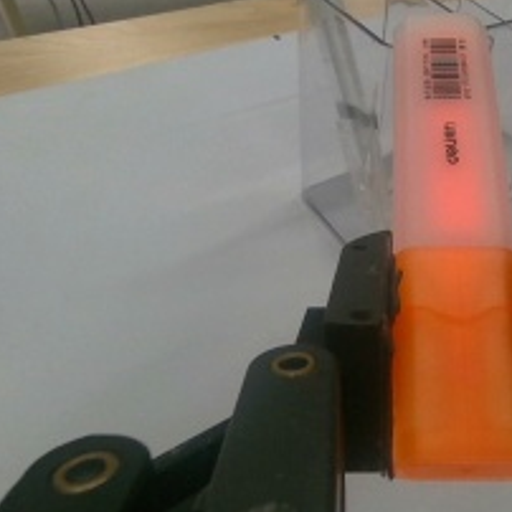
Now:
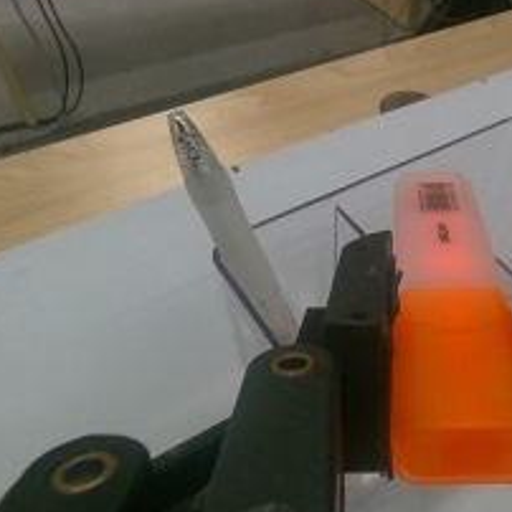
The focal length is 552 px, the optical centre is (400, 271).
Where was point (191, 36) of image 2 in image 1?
hidden
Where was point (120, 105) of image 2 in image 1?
hidden
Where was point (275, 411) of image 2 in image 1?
on the gripper
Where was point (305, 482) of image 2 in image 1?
on the gripper
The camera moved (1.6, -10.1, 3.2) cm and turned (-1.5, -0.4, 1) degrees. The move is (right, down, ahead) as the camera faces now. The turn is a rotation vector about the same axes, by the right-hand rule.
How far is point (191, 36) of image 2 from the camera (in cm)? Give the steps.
In image 1: hidden, so can't triangulate
Estimated depth ~ 169.6 cm
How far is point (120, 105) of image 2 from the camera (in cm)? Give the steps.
In image 1: hidden, so can't triangulate
Estimated depth ~ 143.7 cm
